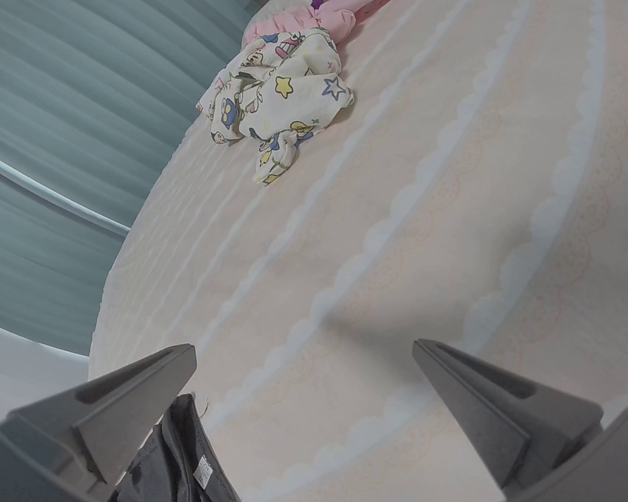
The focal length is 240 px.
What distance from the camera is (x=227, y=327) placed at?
0.698 ft

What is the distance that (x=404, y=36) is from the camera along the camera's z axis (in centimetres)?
20.2

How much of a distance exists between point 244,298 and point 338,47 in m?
0.379

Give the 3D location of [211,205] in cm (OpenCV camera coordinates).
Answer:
(-16.0, -6.9, 34.6)

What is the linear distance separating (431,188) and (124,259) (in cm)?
113.2

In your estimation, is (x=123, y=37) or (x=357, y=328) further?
(x=123, y=37)

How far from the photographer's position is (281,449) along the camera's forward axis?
134 millimetres

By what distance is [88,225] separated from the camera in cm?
116.6

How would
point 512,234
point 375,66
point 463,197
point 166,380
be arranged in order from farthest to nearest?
1. point 375,66
2. point 463,197
3. point 512,234
4. point 166,380

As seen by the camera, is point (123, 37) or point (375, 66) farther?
point (123, 37)

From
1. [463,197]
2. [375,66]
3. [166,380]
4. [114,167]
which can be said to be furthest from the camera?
[114,167]

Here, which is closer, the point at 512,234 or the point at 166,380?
the point at 166,380

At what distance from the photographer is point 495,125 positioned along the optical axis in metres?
0.117

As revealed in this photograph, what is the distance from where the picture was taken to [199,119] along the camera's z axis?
852 mm

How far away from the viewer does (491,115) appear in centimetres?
12.0

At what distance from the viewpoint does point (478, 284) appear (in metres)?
0.103

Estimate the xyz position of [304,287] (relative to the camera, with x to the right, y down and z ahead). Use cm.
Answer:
(-0.7, 2.6, 17.3)

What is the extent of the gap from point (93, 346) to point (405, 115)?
1392 millimetres

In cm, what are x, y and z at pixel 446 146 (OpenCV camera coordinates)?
(8.9, -6.7, 13.6)

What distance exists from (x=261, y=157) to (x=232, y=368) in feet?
0.755

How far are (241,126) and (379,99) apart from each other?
0.221 metres

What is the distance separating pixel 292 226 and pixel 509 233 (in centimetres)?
15.7

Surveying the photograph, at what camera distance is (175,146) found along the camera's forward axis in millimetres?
1237
